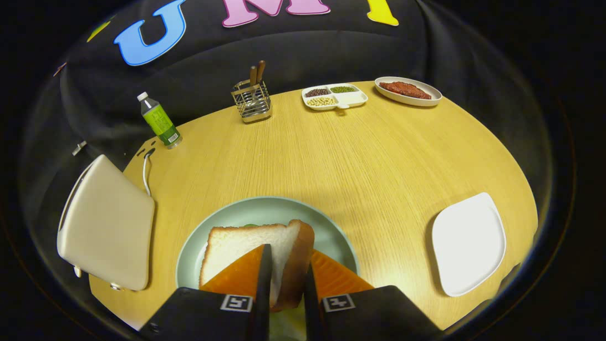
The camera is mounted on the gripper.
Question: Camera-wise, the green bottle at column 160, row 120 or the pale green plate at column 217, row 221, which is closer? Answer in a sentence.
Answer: In the comparison between the green bottle at column 160, row 120 and the pale green plate at column 217, row 221, the closer to the camera is the pale green plate.

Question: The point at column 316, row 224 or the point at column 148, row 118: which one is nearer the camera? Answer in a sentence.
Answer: Comparing how far the point at column 316, row 224 and the point at column 148, row 118 are from the camera, the nearer is the point at column 316, row 224.

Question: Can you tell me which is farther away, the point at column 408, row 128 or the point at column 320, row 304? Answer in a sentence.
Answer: Out of the point at column 408, row 128 and the point at column 320, row 304, the one further from the camera is the point at column 408, row 128.

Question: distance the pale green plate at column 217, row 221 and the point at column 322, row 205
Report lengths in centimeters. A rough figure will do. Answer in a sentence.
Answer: In the real scene, the pale green plate at column 217, row 221 and the point at column 322, row 205 are separated by 13 centimetres, point to point.

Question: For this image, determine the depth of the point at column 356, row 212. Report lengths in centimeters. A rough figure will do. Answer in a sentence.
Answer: In camera coordinates, the point at column 356, row 212 has a depth of 20 centimetres.

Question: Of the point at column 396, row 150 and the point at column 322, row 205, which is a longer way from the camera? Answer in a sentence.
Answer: Comparing the point at column 396, row 150 with the point at column 322, row 205, the object at greater depth is the point at column 396, row 150.

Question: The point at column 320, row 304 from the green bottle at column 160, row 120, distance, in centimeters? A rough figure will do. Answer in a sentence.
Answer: A string stretched from the point at column 320, row 304 to the green bottle at column 160, row 120 would measure 55 centimetres.

